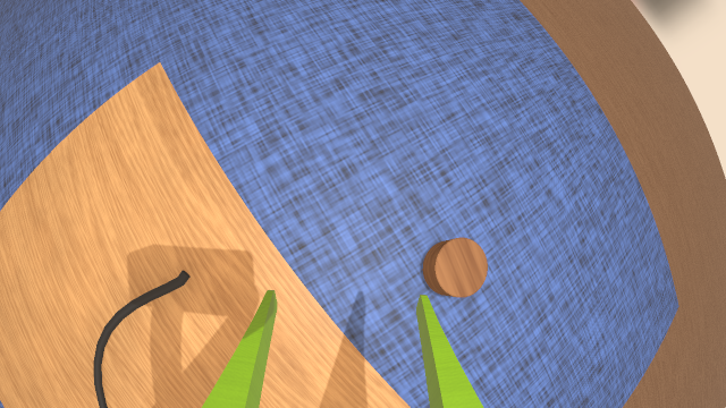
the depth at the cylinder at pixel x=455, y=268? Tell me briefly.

About 193 millimetres from the camera.

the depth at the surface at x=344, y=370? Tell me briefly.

About 187 millimetres from the camera.

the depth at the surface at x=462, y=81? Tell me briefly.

About 255 millimetres from the camera.

